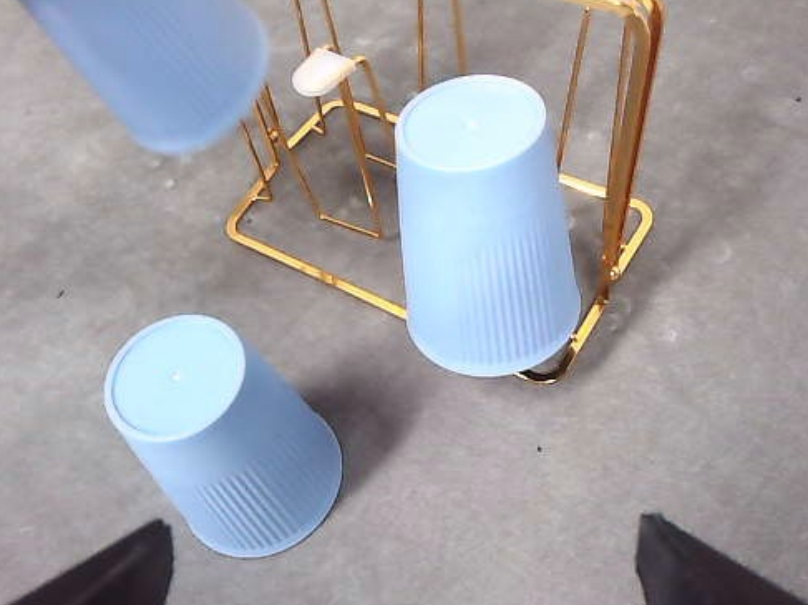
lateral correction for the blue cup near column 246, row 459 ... Left.
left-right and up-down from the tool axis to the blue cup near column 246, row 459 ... 0.064 m left; 0.073 m down.
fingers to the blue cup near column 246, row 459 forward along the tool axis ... 0.161 m.
